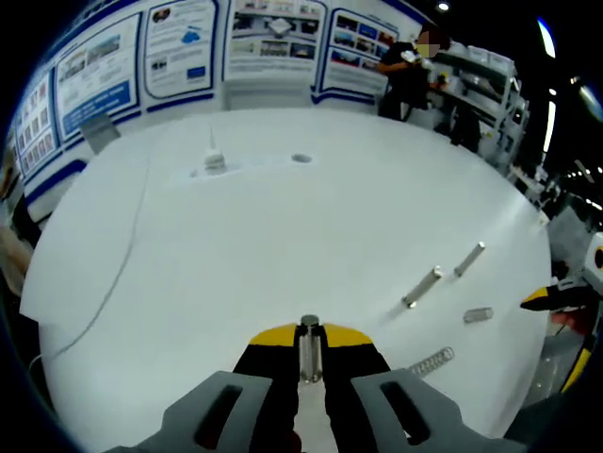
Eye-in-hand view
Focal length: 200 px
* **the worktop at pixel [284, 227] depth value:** 243 millimeters
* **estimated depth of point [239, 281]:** 184 millimeters
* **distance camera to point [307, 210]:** 271 millimeters
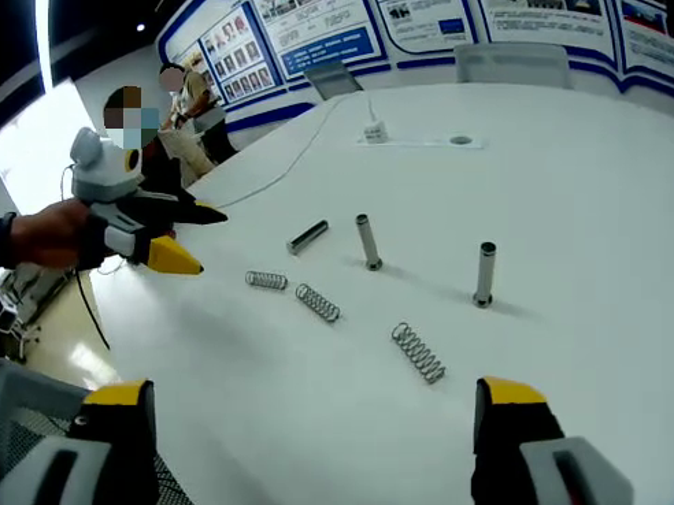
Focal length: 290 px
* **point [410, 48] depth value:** 1736 millimeters
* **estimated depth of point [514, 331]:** 184 millimeters
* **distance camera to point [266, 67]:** 2559 millimeters
